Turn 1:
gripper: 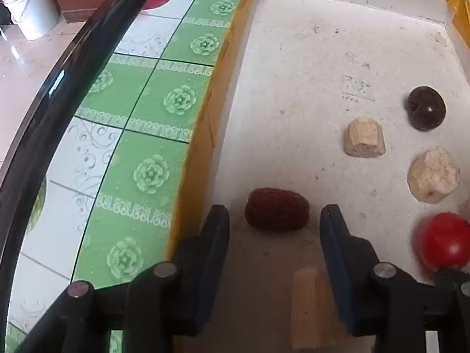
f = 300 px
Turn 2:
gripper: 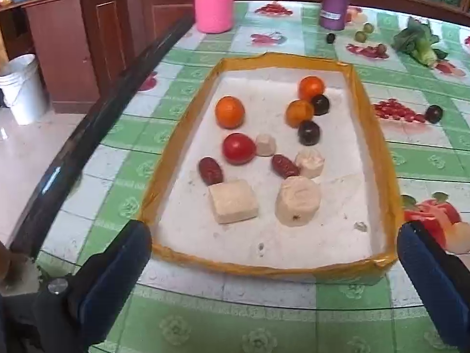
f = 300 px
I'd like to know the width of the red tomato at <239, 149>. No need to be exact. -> 3 centimetres
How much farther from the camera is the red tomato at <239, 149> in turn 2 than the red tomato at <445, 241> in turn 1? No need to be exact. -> 16 centimetres
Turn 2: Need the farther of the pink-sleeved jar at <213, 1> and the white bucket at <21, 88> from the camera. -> the white bucket
